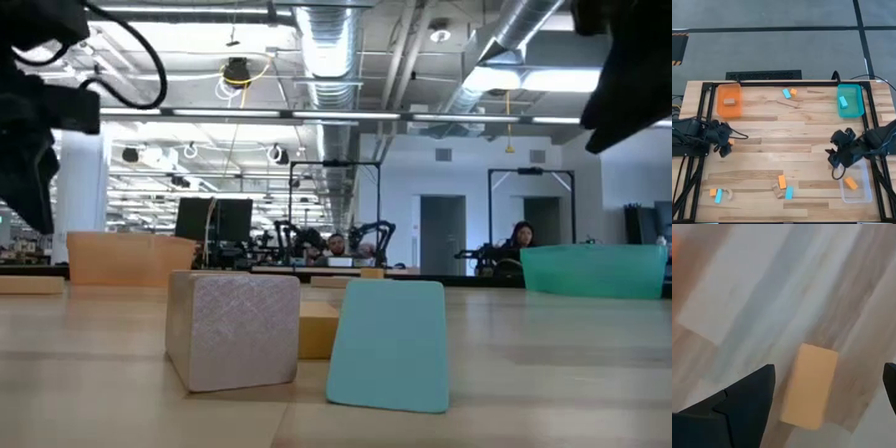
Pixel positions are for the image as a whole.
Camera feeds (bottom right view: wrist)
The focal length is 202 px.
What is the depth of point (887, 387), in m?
0.102
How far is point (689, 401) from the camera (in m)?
0.164
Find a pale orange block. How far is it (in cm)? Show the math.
Location: (809, 386)
Edge pixels: (798, 426), (818, 346)
Size in pixels = √((818 − 798)² + (426 − 346)²) = 82 px
True size ≈ 6.3 cm
Distance from the camera = focal length × true size / size in pixels = 202 × 6.3 / 82 = 15.5 cm
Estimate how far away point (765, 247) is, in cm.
17.1
